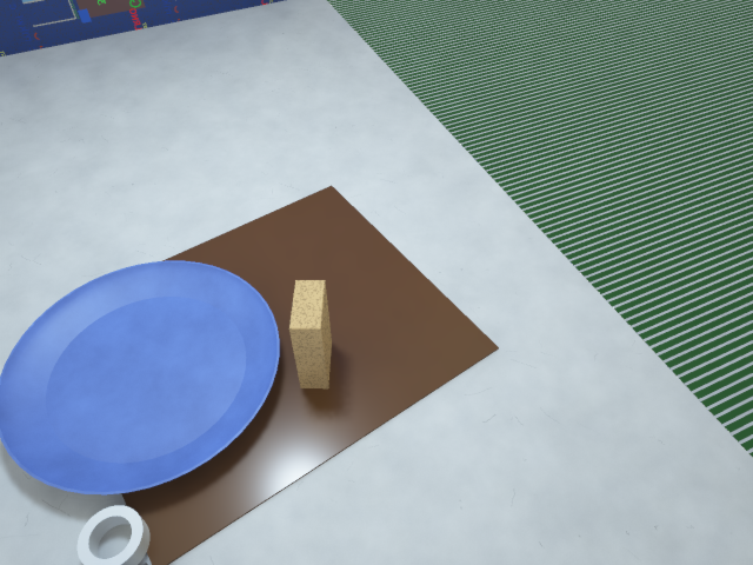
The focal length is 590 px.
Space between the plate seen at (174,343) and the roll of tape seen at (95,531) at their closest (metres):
0.009
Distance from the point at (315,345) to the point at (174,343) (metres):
0.171
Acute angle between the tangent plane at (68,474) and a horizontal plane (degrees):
29
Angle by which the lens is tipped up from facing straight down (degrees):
41
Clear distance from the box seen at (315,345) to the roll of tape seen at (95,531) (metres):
0.169
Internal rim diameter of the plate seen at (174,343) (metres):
0.252
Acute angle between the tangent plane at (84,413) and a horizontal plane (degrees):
0
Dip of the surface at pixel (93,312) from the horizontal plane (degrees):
23
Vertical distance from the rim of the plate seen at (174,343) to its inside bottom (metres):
0.019
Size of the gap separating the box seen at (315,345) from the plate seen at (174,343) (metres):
0.020
